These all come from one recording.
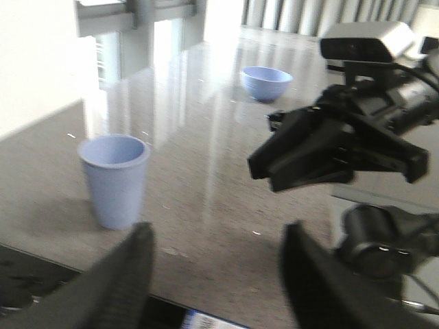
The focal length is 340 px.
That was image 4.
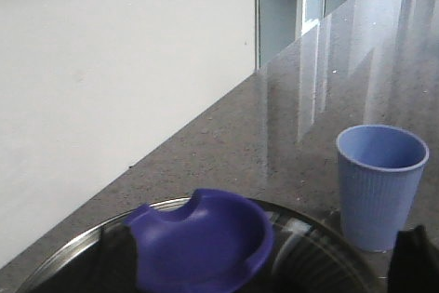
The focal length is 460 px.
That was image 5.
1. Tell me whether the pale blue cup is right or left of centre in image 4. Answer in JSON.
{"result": "left"}
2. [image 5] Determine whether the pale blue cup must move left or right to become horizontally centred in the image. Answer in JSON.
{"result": "left"}
